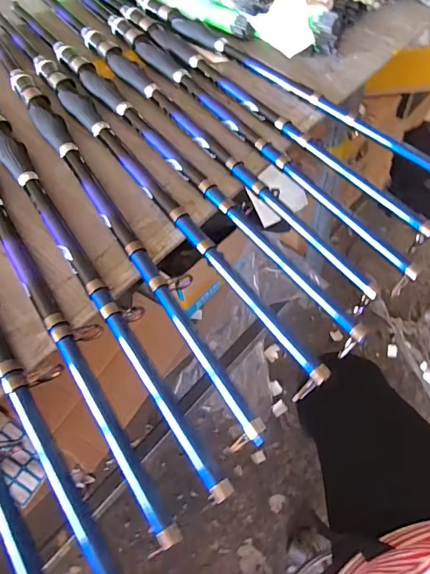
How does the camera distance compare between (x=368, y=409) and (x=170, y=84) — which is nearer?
(x=170, y=84)

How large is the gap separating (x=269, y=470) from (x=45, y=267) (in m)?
0.83

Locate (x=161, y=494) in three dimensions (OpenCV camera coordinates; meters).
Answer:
(-0.123, 0.480, 1.029)

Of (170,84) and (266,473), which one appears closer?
(170,84)

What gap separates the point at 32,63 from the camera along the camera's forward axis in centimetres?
59.1

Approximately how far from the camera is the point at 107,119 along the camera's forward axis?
527 mm

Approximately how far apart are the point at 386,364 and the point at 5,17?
1.14m

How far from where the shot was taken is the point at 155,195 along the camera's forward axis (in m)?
0.45

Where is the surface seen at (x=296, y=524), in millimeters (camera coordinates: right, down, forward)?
(186, 539, 994)

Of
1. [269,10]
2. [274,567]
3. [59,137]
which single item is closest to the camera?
[59,137]

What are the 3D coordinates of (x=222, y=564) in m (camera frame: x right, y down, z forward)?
(0.019, 0.610, 0.977)

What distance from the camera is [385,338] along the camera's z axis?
3.929 ft

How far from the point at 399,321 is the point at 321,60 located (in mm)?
858

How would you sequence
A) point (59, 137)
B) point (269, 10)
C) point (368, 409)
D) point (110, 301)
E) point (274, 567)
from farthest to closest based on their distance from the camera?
point (274, 567)
point (368, 409)
point (269, 10)
point (59, 137)
point (110, 301)

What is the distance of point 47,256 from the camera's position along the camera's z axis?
0.45 m

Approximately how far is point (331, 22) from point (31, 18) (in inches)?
17.94

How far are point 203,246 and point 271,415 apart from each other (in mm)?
806

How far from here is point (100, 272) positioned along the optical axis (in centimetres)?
43.2

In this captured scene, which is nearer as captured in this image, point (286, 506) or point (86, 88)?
point (86, 88)

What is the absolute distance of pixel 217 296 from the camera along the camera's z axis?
3.835 ft

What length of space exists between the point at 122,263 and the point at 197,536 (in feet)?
2.71

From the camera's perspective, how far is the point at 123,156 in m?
0.49

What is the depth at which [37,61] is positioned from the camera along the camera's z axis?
584 millimetres
